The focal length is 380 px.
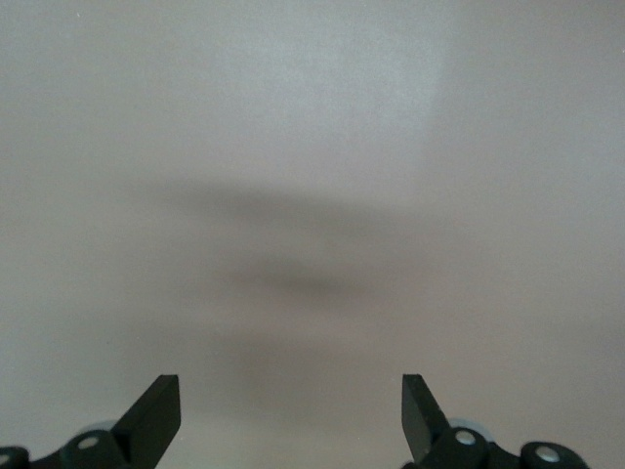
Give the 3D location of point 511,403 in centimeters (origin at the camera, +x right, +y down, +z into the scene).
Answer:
(26.8, 22.5, 51.5)

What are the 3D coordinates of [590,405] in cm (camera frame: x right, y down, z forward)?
(37.8, 22.8, 51.6)

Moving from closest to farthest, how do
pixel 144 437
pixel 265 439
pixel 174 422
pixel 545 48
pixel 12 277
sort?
pixel 144 437, pixel 174 422, pixel 545 48, pixel 12 277, pixel 265 439

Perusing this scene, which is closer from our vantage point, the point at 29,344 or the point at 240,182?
the point at 240,182

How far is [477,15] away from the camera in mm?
391

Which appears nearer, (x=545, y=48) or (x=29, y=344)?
(x=545, y=48)

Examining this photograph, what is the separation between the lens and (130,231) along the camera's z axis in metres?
0.450

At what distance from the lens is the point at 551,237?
454 mm

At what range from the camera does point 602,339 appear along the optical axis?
1.608 ft

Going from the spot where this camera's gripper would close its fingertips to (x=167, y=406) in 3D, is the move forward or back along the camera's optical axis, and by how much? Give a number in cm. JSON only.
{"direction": "back", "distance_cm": 2.5}

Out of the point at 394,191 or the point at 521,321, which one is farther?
the point at 521,321

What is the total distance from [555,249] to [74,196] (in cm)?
57.8

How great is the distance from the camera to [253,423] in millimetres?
522

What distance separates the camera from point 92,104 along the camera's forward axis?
1.354 feet

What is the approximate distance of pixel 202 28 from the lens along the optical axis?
1.292ft

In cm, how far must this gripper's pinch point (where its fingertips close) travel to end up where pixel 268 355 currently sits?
34.5

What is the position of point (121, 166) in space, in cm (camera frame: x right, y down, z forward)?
(-22.2, -8.3, 43.1)

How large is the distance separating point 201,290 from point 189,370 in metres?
0.117

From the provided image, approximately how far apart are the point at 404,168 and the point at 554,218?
192 millimetres

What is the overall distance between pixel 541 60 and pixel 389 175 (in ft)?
0.657

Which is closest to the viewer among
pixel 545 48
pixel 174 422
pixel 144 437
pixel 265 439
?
pixel 144 437

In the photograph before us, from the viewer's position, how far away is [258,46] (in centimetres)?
39.9

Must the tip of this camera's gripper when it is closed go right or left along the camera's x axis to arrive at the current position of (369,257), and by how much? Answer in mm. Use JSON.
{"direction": "right", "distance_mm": 76}

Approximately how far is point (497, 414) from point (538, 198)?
0.301 meters

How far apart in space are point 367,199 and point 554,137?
0.220m

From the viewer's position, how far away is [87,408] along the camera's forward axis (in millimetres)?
515

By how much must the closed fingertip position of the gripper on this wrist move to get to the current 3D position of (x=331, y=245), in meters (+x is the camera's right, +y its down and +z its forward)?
(0.029, -0.054, 0.292)
